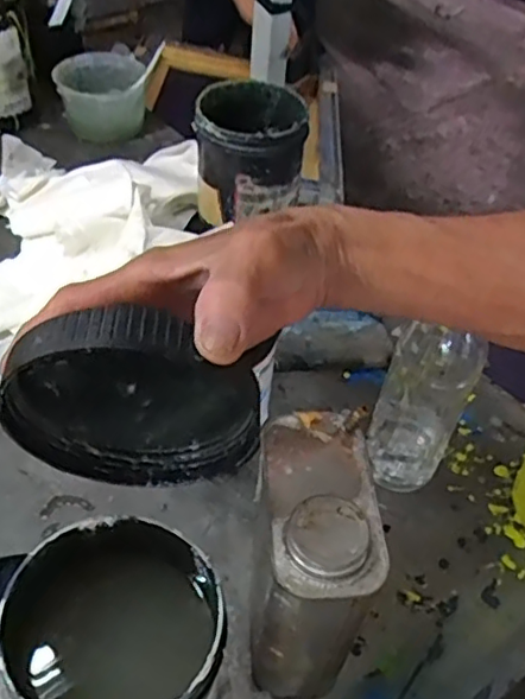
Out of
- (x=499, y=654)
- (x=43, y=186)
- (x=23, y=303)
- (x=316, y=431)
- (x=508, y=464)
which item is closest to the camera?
(x=316, y=431)

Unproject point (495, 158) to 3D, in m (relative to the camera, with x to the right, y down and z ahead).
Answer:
(0.759, -0.618, 2.261)

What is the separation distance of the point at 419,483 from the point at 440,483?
0.016 meters

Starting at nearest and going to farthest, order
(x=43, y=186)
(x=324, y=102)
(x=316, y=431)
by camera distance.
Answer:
1. (x=316, y=431)
2. (x=43, y=186)
3. (x=324, y=102)

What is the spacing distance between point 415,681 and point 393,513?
0.127 metres

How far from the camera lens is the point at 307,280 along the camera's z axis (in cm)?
32.8

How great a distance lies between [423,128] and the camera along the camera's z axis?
231.3cm

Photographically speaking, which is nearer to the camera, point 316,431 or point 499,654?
point 316,431

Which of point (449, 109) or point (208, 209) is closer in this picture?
point (208, 209)

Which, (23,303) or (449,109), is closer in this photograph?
(23,303)

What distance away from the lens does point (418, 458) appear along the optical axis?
20.75 inches

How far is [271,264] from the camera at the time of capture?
283 millimetres

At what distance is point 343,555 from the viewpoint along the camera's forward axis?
1.042ft

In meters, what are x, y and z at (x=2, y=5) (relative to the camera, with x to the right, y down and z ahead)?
(-0.283, -0.374, 0.768)

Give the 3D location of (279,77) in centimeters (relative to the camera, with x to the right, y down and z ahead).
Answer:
(1.8, -29.0, 75.1)

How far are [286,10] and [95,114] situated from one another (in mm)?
264

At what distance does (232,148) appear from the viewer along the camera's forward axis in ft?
2.022

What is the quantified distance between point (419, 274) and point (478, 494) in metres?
0.275

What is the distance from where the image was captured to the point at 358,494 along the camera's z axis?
0.356 m

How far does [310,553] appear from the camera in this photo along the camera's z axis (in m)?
0.318

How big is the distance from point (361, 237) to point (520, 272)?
7.8 cm

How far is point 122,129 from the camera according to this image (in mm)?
851

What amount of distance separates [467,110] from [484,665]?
214.5cm
